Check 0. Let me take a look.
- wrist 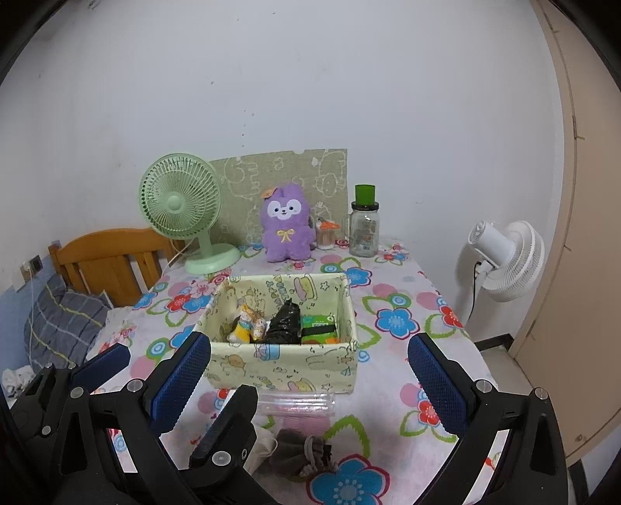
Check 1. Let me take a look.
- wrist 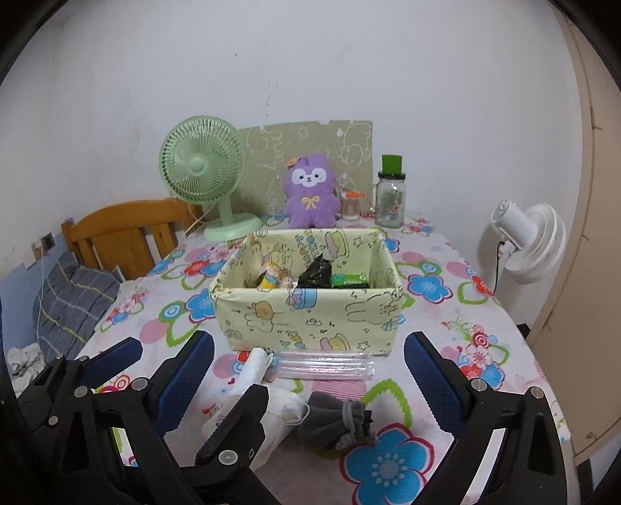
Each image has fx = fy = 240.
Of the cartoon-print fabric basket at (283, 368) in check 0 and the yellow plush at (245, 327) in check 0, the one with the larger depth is the yellow plush.
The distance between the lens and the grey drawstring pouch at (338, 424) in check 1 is 16 cm.
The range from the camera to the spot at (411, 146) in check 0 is 61 cm.
